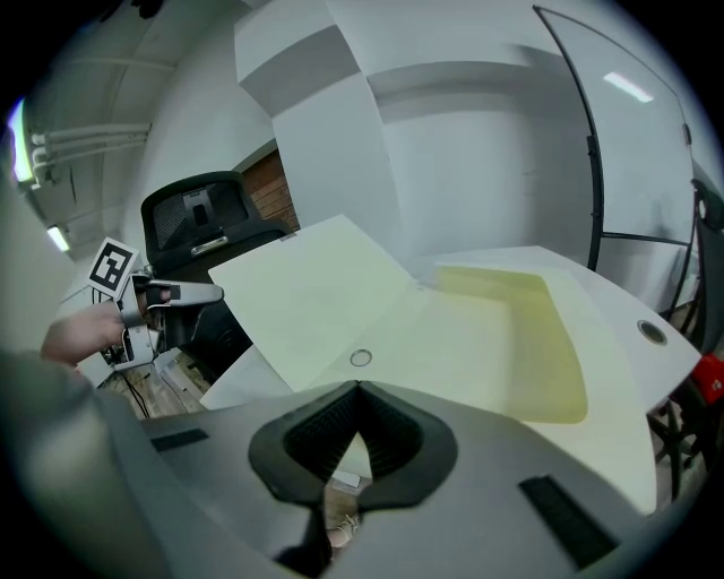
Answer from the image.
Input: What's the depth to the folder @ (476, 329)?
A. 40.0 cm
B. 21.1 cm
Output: B. 21.1 cm
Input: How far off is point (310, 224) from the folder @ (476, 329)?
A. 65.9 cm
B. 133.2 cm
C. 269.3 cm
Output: A. 65.9 cm
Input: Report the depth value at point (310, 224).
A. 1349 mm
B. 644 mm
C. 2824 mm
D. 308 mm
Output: B. 644 mm
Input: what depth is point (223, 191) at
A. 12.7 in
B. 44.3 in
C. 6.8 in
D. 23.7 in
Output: A. 12.7 in
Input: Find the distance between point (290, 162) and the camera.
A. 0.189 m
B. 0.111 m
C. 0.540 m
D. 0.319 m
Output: C. 0.540 m
